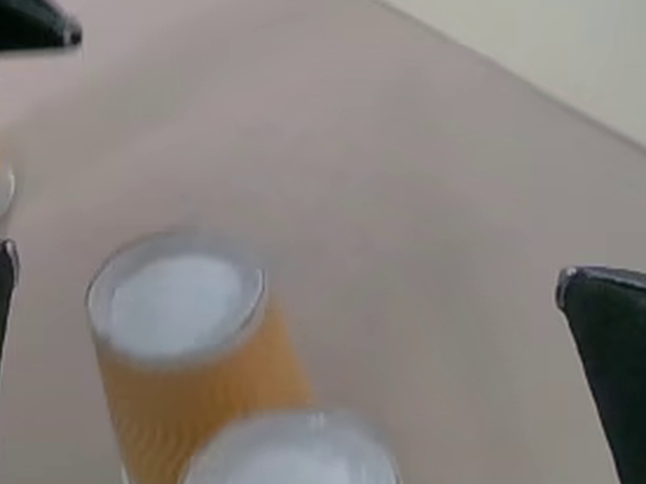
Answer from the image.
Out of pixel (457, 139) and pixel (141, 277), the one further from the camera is pixel (457, 139).
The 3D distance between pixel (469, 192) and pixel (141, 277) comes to 0.188 m.
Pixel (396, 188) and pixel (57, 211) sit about 0.154 m from each other.
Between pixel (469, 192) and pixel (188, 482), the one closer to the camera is pixel (188, 482).
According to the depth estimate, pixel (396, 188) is 0.411 m from the camera.
